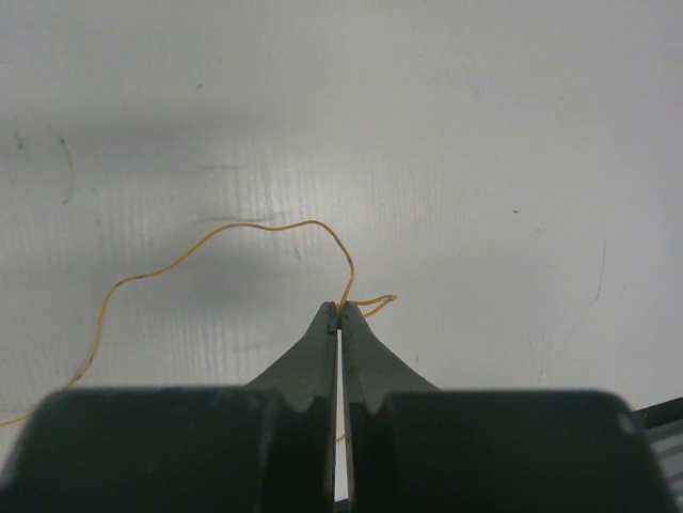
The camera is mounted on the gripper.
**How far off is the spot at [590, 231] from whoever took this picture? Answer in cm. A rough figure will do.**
approx. 31 cm

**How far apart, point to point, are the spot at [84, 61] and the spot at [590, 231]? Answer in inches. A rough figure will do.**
approx. 13 in

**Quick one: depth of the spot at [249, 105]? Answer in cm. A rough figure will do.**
approx. 22 cm

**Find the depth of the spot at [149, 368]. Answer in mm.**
approx. 225 mm

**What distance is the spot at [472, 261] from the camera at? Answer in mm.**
approx. 282 mm

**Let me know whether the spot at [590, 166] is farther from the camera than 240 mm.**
yes

